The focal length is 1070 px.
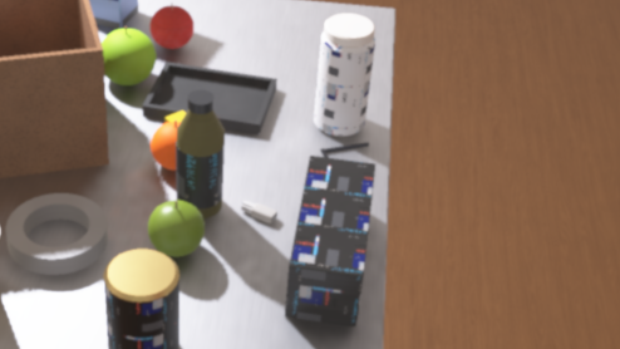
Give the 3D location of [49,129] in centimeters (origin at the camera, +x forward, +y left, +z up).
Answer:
(128.5, 31.7, 5.4)

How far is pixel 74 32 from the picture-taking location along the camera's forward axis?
1.432m

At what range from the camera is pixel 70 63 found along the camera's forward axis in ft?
4.059

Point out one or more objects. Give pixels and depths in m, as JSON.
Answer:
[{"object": "tray", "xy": [230, 91], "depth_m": 1.490}, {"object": "jar", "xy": [344, 74], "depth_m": 1.362}, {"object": "plug", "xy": [260, 211], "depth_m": 1.276}]

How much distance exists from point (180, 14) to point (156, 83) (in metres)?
0.132

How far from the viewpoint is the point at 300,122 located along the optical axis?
144.8cm

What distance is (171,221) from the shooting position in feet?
3.879

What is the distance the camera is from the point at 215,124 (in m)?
1.213

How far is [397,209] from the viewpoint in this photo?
2.558 metres

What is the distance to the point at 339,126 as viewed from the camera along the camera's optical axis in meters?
1.411

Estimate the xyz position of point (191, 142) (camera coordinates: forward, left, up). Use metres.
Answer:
(1.208, 0.134, 0.036)

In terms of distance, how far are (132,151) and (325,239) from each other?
0.344 metres

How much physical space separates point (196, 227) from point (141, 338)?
185 millimetres

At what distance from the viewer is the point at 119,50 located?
1.437 m
